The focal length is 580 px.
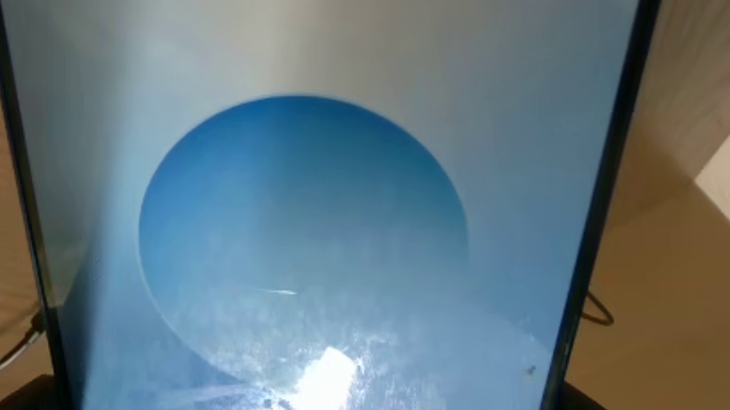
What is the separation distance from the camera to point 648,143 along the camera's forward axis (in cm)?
58.3

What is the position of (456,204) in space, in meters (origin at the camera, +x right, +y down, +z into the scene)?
(0.011, 0.000, 0.075)

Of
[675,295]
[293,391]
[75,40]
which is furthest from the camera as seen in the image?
[675,295]

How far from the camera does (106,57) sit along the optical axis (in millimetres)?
67

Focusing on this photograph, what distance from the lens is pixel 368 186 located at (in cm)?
7.4

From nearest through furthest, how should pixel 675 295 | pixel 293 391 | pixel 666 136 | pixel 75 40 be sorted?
pixel 75 40
pixel 293 391
pixel 666 136
pixel 675 295

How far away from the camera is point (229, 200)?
0.07 m

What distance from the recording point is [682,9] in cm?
34.5

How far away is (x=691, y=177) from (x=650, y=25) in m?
0.94

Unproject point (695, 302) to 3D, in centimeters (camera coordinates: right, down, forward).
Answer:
(47.0, 14.0, 87.7)

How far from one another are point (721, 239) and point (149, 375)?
97.8 centimetres

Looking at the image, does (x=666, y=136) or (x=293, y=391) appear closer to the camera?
(x=293, y=391)

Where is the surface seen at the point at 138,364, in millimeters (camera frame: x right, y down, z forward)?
(-34, 24, 84)

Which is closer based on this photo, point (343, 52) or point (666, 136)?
point (343, 52)

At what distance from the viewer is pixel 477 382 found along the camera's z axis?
8.6 centimetres

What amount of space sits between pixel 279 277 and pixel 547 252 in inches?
1.40

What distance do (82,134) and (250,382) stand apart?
0.04m

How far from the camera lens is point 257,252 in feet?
0.26

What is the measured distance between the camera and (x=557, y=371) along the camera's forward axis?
0.09 metres

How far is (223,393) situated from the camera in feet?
0.28

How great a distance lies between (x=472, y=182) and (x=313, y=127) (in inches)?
0.82
